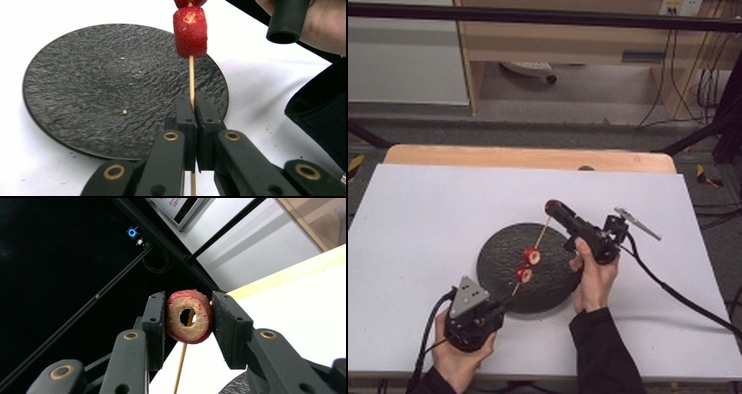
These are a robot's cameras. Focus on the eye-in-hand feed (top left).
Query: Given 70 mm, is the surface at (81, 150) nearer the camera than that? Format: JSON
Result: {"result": false}
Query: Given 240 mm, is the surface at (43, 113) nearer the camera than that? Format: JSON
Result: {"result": true}
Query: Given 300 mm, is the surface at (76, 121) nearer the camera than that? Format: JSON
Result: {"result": true}
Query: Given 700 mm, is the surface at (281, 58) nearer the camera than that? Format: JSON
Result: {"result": true}
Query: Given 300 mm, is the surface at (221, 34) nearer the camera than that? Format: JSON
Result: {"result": false}
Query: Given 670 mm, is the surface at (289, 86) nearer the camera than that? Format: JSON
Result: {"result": true}
